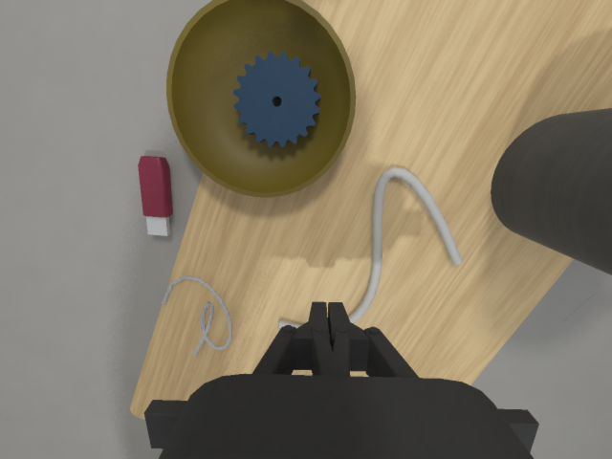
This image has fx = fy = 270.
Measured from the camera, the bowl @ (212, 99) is 0.17 m away.
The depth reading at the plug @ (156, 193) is 0.18 m.
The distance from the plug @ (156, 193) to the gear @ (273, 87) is 0.10 m.
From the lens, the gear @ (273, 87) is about 0.15 m away.
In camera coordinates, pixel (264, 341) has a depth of 0.23 m.
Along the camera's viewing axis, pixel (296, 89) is 0.15 m out.
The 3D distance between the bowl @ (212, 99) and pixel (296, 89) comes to 0.05 m.
